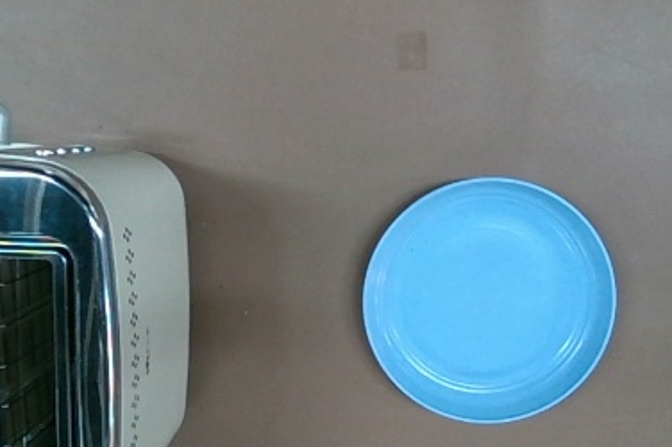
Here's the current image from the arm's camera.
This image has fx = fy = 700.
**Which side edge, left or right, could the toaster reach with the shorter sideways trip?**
Left

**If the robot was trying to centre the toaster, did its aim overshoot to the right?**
Yes

